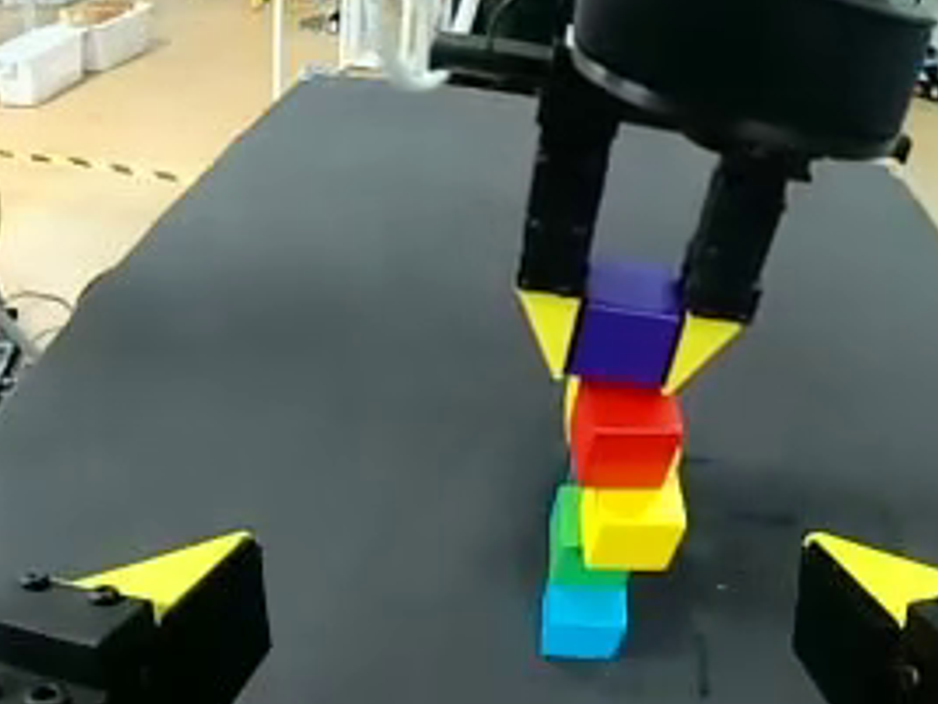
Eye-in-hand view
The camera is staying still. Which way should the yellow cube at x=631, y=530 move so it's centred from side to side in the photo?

Left.

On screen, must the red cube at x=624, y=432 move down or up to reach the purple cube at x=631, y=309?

Up.

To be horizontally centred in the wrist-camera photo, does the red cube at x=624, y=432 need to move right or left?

Left.

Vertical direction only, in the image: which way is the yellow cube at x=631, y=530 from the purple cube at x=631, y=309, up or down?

Down.

